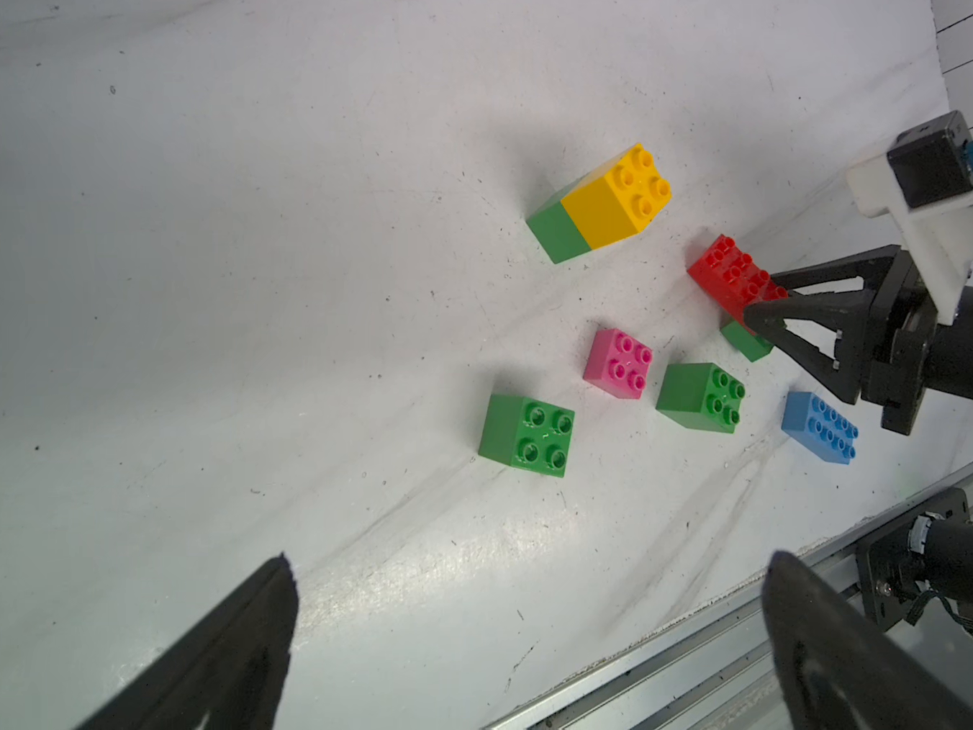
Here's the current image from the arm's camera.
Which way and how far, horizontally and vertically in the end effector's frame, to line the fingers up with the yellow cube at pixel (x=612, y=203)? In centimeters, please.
Right: 5.0 cm; up: 2.2 cm
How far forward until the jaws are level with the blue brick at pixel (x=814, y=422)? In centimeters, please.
22.9 cm
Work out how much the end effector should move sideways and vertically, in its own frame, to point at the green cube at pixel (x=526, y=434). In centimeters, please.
Right: 0.8 cm; down: 7.1 cm
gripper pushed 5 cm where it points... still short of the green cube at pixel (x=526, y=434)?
Yes
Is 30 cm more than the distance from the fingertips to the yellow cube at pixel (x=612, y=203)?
Yes
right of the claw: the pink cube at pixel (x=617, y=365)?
Yes
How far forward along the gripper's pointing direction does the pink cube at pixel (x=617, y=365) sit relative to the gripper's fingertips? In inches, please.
7.0 in
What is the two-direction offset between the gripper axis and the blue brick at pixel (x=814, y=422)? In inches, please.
Right: 9.1 in; down: 6.2 in
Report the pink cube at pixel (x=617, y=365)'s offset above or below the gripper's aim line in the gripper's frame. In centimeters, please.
Down: 7.4 cm
